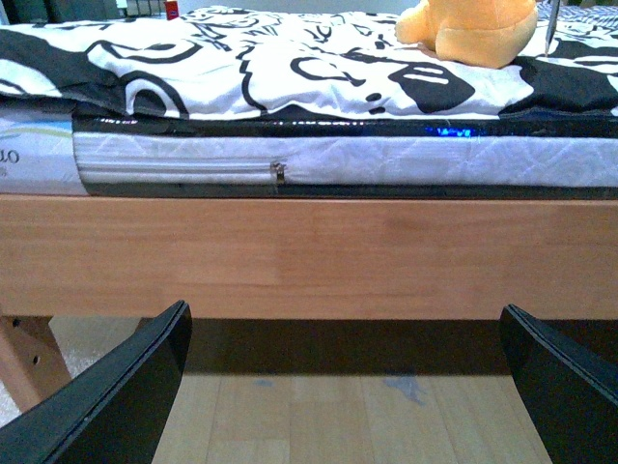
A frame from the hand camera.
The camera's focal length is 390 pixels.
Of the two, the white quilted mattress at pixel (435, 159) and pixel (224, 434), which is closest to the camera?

The white quilted mattress at pixel (435, 159) is nearer.

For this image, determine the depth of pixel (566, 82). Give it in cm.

39.8 cm from the camera.

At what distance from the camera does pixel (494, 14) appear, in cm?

Maybe 40.1 cm.

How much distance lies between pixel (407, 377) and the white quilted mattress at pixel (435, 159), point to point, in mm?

523 mm or so.

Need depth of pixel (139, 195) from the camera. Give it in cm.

Somewhere near 40.8 cm.

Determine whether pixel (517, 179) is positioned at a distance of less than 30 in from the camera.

yes

